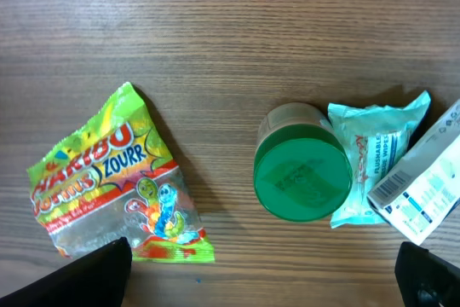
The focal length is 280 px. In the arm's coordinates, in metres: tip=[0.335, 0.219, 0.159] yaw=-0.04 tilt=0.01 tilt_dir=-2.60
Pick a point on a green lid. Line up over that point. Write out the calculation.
Green lid: at (302, 166)
Spot straight below the gripper: (265, 141)
Gap right in the picture ≈ 0.026 m
Gap up in the picture ≈ -0.013 m
Picture right, in the arm's axes = (cos(yaw), sin(yaw)) = (cos(-0.04), sin(-0.04)) = (0.999, -0.040)
Picture up, in the arm's axes = (-sin(yaw), cos(yaw)) = (0.040, 0.999)
Move = gap right × picture right + gap up × picture up = 0.026 × (0.999, -0.040) + (-0.013) × (0.040, 0.999) = (0.025, -0.014) m
Goal = tip + move = (0.335, 0.219) + (0.025, -0.014) = (0.360, 0.205) m
Distance to move = √(0.025² + (-0.014)²) = 0.029 m
Lined up to begin with (within 0.02 m)? 0.029 ≥ 0.02, so no
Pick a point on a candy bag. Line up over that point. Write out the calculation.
Candy bag: at (109, 192)
Spot straight below the gripper: (265, 141)
Gap right in the picture ≈ -0.131 m
Gap up in the picture ≈ -0.057 m
Picture right, in the arm's axes = (cos(yaw), sin(yaw)) = (cos(-0.04), sin(-0.04)) = (0.999, -0.040)
Picture up, in the arm's axes = (-sin(yaw), cos(yaw)) = (0.040, 0.999)
Move = gap right × picture right + gap up × picture up = -0.131 × (0.999, -0.040) + (-0.057) × (0.040, 0.999) = (-0.133, -0.052) m
Goal = tip + move = (0.335, 0.219) + (-0.133, -0.052) = (0.202, 0.167) m
Distance to move = √((-0.133)² + (-0.052)²) = 0.143 m
Lined up to begin with (within 0.02 m)? 0.143 ≥ 0.02, so no
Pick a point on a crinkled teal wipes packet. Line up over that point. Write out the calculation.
Crinkled teal wipes packet: at (374, 129)
Spot straight below the gripper: (265, 141)
Gap right in the picture ≈ 0.087 m
Gap up in the picture ≈ -0.005 m (measured parallel to the ground, though from here the point appears above the landing spot)
Picture right, in the arm's axes = (cos(yaw), sin(yaw)) = (cos(-0.04), sin(-0.04)) = (0.999, -0.040)
Picture up, in the arm's axes = (-sin(yaw), cos(yaw)) = (0.040, 0.999)
Move = gap right × picture right + gap up × picture up = 0.087 × (0.999, -0.040) + (-0.005) × (0.040, 0.999) = (0.087, -0.008) m
Goal = tip + move = (0.335, 0.219) + (0.087, -0.008) = (0.422, 0.211) m
Distance to move = √(0.087² + (-0.008)²) = 0.087 m
Lined up to begin with (within 0.02 m)? 0.087 ≥ 0.02, so no
